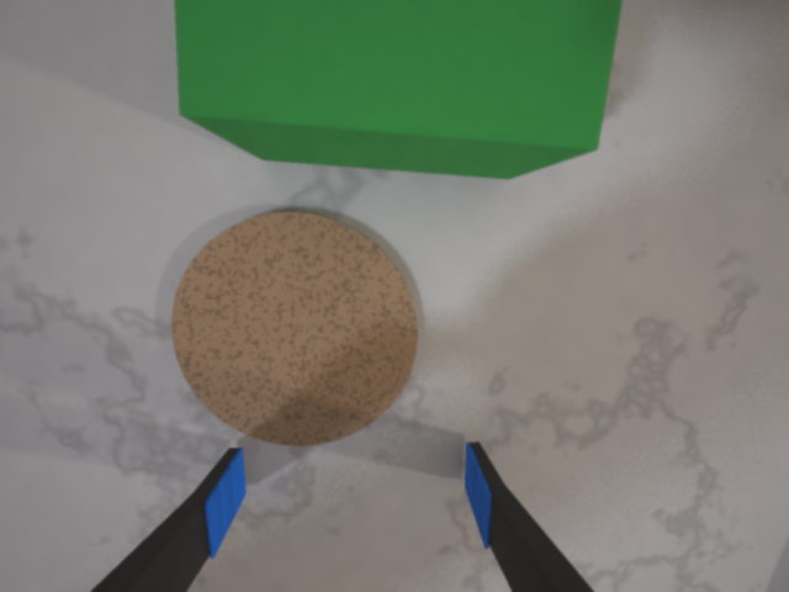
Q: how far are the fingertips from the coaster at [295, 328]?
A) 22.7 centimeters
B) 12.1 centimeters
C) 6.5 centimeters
C
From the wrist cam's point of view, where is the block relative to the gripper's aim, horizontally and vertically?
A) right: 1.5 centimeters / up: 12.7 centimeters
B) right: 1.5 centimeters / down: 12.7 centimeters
A
